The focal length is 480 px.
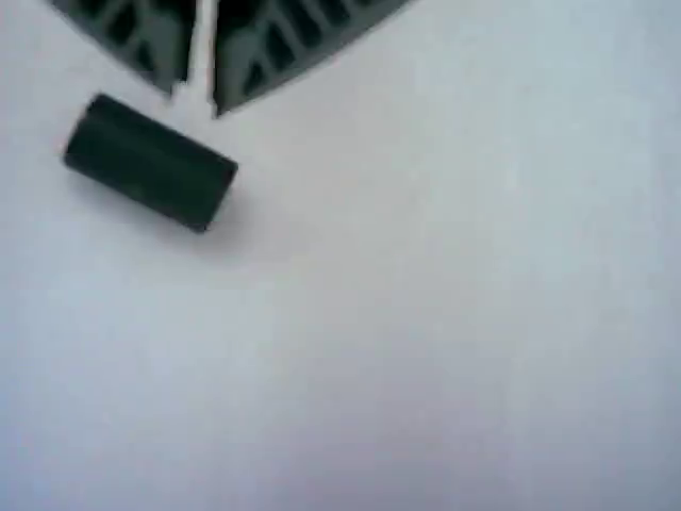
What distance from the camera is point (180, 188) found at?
243mm

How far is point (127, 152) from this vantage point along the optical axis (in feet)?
0.794

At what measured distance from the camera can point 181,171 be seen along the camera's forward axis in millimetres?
241

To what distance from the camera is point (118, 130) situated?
0.240m

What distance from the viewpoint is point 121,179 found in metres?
0.246

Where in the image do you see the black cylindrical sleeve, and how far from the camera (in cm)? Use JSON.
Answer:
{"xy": [150, 162], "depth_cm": 24.2}

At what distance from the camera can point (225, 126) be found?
269mm
